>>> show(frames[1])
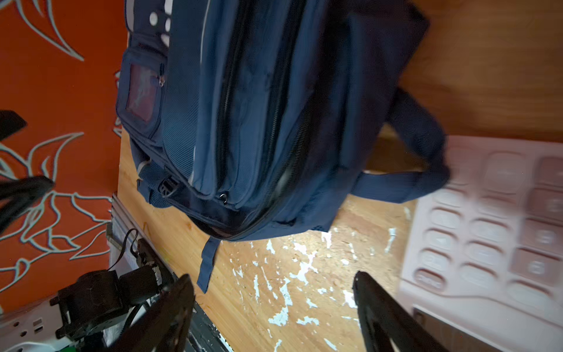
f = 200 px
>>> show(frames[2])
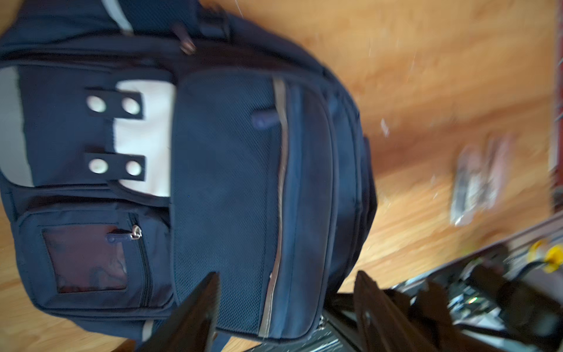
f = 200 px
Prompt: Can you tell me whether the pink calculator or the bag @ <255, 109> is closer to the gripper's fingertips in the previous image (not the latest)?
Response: The bag

